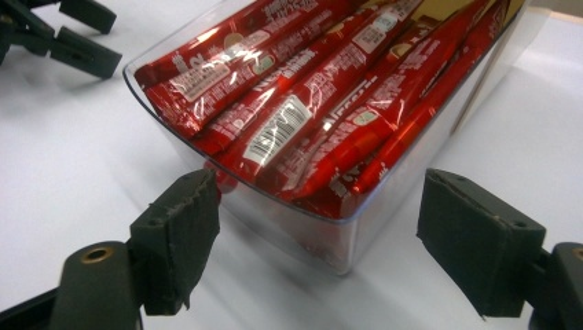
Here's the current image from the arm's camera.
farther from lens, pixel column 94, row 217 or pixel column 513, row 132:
pixel column 513, row 132
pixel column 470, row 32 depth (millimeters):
132
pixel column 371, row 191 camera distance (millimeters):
96
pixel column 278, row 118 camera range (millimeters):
115
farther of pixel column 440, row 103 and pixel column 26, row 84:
pixel column 26, row 84
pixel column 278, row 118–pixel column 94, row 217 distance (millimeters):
109
